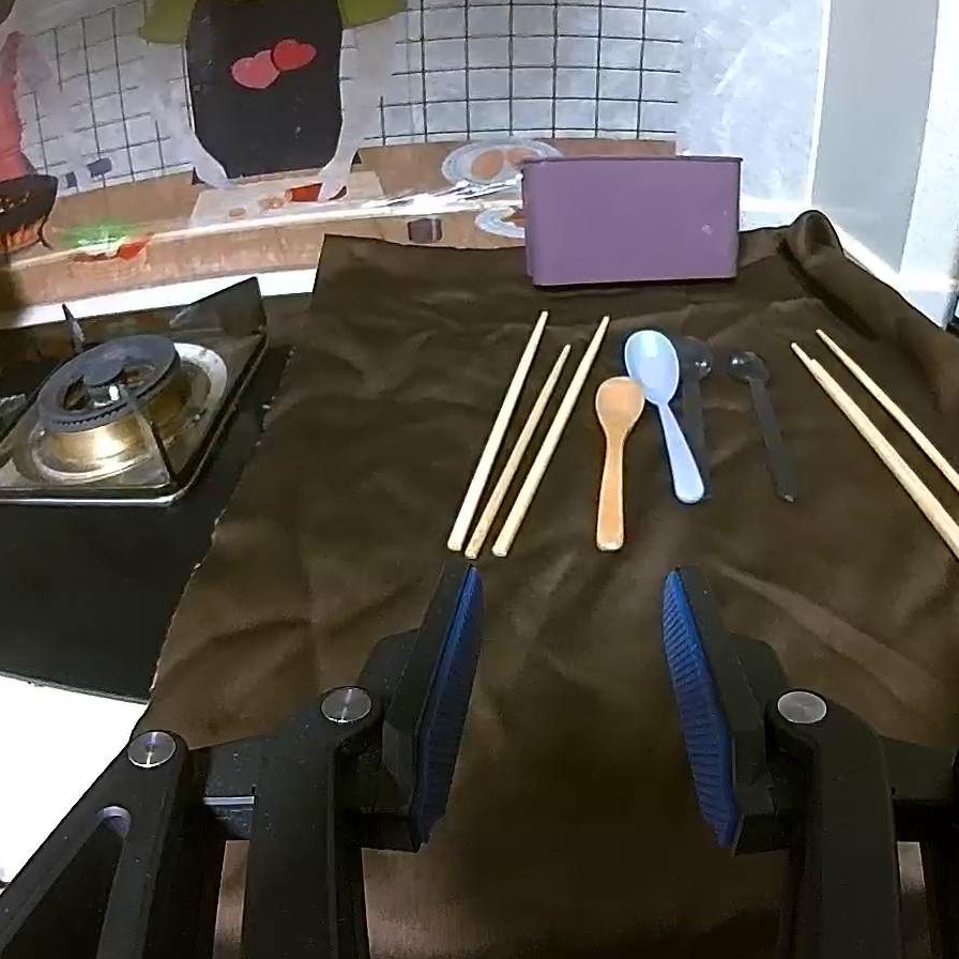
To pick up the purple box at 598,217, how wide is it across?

roughly 4.1in

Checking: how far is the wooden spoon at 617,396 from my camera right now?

roughly 16.2in

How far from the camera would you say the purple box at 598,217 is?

roughly 20.6in

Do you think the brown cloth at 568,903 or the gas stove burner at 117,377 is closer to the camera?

the brown cloth

